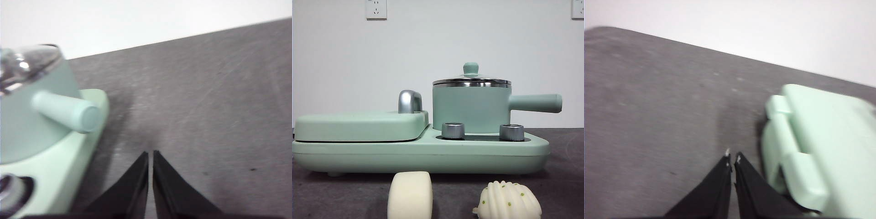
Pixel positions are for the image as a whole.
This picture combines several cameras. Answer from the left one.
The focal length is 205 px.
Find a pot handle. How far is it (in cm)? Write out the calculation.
Pixel: (69, 112)
Edge pixels: (62, 124), (68, 96)
Span in pixels = √((68 - 62)² + (124 - 96)²) = 29 px
True span ≈ 2.8 cm
Distance = focal length × true span / span in pixels = 205 × 2.8 / 29 = 19.8 cm
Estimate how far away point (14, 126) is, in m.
0.23
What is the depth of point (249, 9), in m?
0.60
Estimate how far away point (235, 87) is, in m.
0.37
